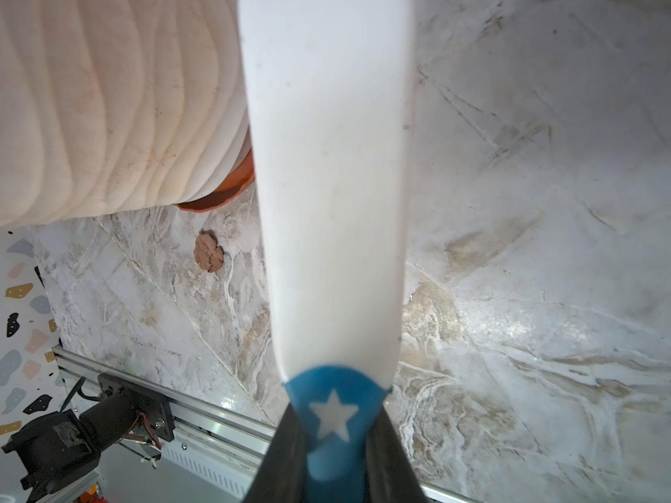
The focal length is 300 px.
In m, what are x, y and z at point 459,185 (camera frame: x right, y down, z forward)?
(0.080, -0.040, 0.191)

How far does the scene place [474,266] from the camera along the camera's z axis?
0.647ft

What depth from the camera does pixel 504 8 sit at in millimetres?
159

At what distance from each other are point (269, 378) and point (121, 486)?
0.609m

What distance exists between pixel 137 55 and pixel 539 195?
0.739ft

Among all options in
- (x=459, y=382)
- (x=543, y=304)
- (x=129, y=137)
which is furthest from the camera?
(x=459, y=382)

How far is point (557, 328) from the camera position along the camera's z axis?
18.2 cm

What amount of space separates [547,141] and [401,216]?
0.158 m

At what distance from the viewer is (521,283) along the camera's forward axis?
0.186 metres

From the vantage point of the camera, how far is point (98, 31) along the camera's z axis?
127mm

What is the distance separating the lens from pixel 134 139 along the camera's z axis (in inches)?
6.30

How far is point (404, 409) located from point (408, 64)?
256mm

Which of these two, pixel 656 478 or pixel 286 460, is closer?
pixel 286 460

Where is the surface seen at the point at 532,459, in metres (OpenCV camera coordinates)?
(0.138, 0.136, 0.208)

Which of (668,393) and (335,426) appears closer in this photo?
(335,426)

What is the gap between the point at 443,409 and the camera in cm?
23.2

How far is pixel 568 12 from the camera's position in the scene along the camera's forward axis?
0.485 feet

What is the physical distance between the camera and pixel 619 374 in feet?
0.566

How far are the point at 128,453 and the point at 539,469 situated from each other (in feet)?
2.265

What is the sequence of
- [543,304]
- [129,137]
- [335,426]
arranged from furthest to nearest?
[543,304] > [129,137] > [335,426]

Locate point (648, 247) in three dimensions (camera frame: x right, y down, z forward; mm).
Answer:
(164, -2, 154)

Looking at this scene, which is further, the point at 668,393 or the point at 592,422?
the point at 592,422
